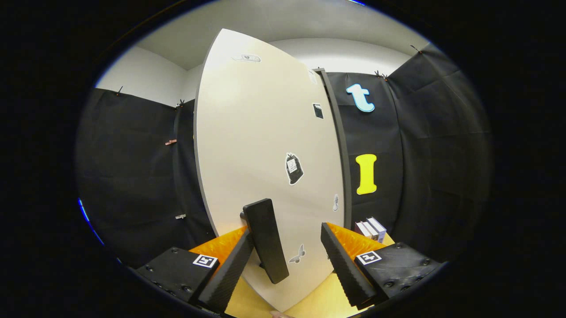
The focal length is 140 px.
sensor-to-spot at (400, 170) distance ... 72.9 centimetres.
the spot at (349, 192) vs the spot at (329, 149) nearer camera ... The spot at (329, 149).
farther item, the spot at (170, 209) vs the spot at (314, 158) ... The spot at (170, 209).
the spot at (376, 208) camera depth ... 78.3 centimetres.
